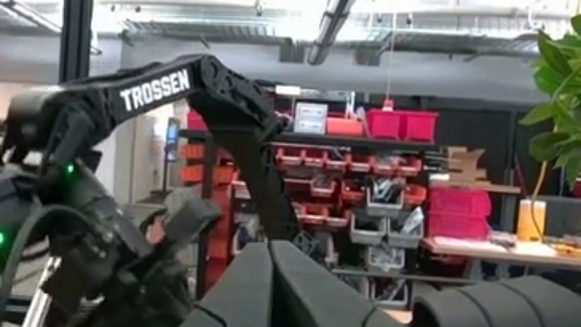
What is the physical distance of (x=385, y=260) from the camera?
7.126 ft

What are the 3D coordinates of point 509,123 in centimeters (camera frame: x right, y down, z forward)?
(160.4, -29.3, 410.2)

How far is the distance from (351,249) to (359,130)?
0.51 m

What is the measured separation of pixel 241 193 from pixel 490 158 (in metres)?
2.40

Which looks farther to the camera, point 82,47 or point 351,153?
point 351,153

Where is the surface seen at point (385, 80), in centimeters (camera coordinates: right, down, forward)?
(74.6, -67.0, 435.1)

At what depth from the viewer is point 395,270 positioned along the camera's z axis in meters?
2.17

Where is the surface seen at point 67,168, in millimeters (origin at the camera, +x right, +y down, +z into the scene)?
(-181, 4, 399)

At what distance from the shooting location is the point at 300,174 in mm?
2266

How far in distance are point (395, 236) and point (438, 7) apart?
2604mm

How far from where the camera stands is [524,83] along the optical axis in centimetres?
438.0

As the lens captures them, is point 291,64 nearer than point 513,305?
No

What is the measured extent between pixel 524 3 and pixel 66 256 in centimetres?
437.2

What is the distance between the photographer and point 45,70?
4150 mm

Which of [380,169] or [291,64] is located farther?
[291,64]

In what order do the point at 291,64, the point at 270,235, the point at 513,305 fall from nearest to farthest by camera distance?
the point at 513,305
the point at 270,235
the point at 291,64

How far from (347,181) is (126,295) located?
1.88m

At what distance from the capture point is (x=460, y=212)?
92.79 inches

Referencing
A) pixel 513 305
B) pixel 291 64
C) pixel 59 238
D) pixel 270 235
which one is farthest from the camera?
pixel 291 64

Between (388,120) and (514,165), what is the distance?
7.367 ft

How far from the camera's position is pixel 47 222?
15.17 inches

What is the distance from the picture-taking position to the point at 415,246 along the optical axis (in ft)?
7.08

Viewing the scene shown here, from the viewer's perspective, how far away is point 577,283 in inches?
95.45
